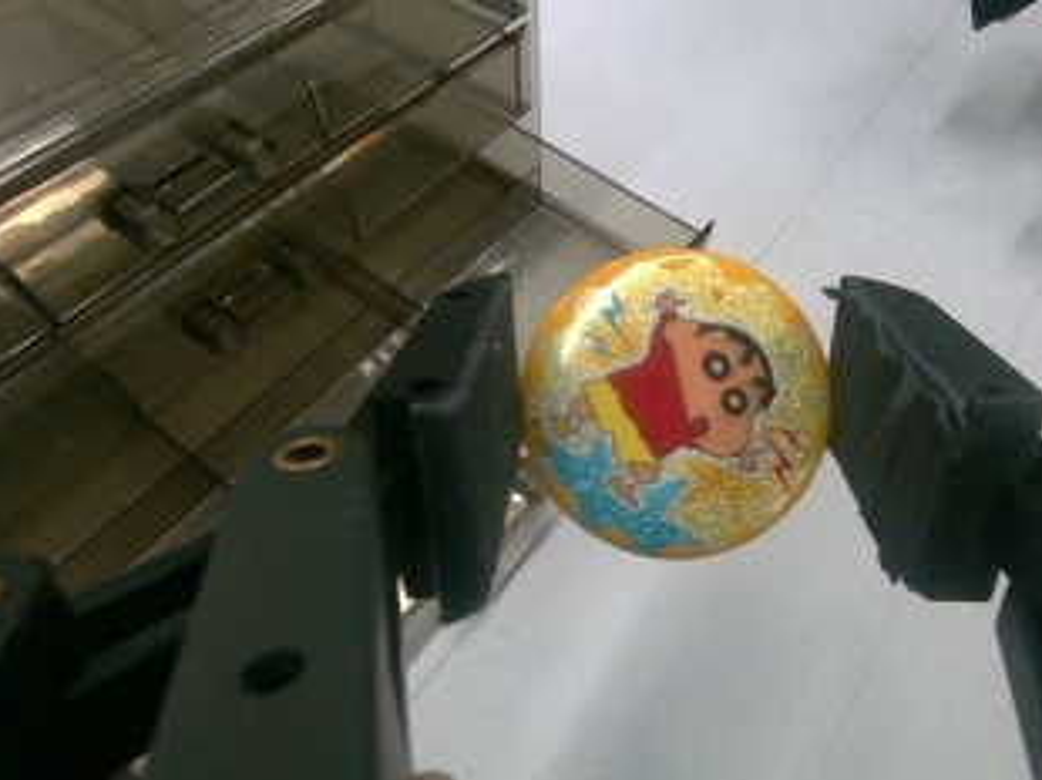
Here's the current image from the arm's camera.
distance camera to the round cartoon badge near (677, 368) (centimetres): 9.9
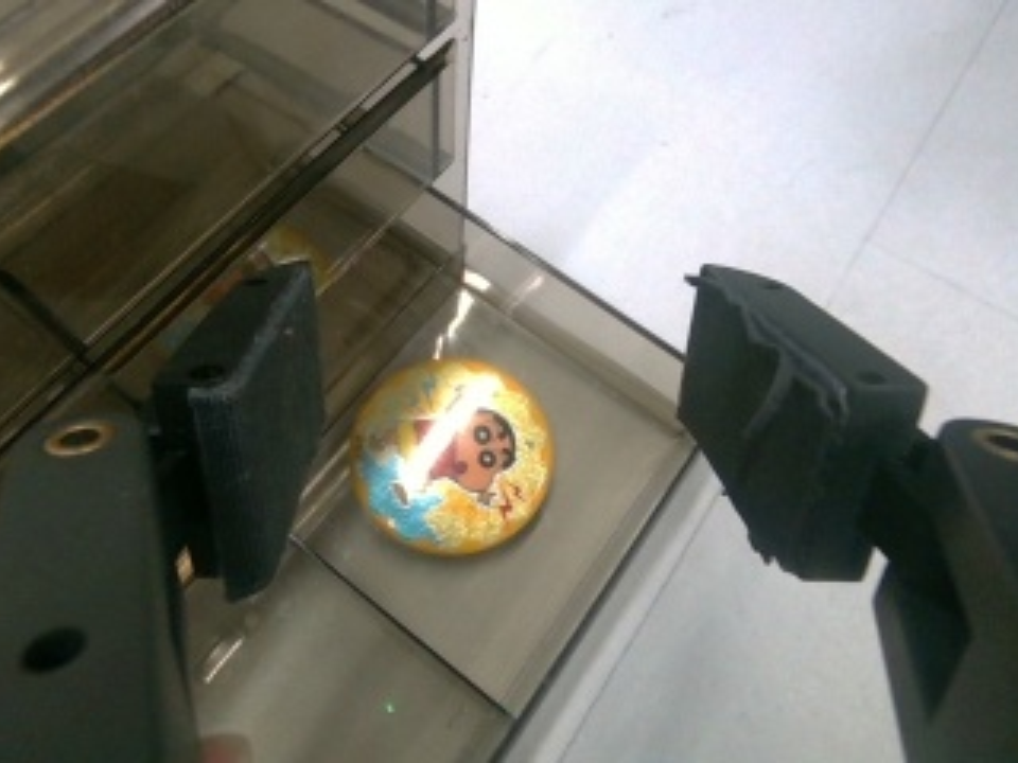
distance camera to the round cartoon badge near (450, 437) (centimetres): 14.9
